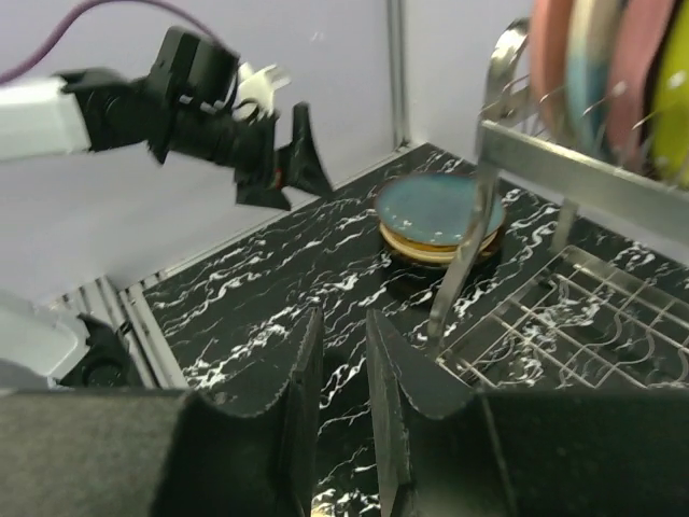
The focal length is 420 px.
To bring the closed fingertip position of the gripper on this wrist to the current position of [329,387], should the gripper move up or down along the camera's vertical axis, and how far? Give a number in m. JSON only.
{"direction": "down", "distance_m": 0.149}

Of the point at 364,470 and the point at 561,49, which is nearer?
the point at 561,49

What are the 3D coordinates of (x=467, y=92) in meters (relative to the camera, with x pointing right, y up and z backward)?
(0.235, 0.338, -0.829)

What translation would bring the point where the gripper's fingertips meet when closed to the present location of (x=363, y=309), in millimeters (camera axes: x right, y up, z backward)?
(24, -54, -515)

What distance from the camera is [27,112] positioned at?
334 mm

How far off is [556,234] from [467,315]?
18.2cm

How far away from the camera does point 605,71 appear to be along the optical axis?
0.252m

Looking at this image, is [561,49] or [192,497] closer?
[192,497]

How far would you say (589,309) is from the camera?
613 mm

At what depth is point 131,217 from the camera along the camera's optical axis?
2.522ft

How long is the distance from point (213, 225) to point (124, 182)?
183 mm

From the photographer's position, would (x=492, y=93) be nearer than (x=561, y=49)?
No

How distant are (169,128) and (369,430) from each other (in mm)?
409

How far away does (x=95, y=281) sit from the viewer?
2.574 feet

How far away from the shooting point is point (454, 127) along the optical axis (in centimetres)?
90.9

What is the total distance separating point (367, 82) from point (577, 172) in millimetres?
744

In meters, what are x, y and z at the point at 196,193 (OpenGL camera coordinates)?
(-0.296, 0.136, -0.818)

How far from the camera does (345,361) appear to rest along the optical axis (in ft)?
1.971

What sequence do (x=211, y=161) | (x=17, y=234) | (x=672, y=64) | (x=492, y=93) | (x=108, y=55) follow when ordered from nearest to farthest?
1. (x=672, y=64)
2. (x=492, y=93)
3. (x=211, y=161)
4. (x=108, y=55)
5. (x=17, y=234)

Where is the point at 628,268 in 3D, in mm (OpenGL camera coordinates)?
(441, -9, -659)

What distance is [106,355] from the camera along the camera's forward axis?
49.1 centimetres

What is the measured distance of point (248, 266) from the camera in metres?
0.767

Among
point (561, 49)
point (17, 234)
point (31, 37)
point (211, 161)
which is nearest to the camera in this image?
point (561, 49)

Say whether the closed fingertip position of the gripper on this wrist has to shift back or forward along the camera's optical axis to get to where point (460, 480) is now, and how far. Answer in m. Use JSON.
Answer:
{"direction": "back", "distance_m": 0.099}

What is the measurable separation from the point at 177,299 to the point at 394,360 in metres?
0.702

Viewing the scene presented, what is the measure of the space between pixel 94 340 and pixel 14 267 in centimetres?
34.9

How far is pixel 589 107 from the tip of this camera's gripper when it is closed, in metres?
0.222
